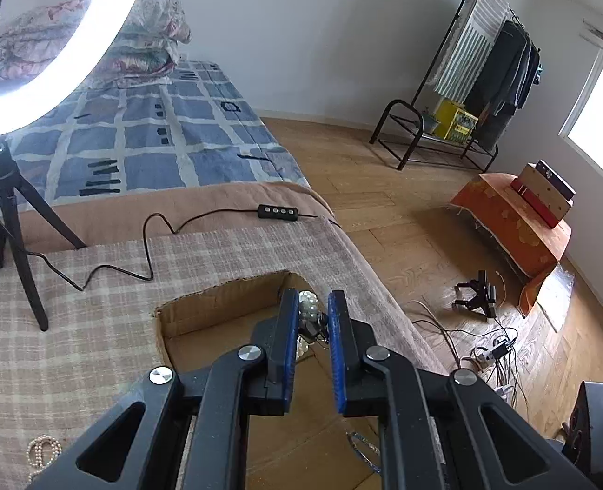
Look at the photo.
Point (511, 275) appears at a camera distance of one hundred twenty-nine centimetres.
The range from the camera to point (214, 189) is forty-eight centimetres.
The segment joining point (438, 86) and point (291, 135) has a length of ninety-eight centimetres.
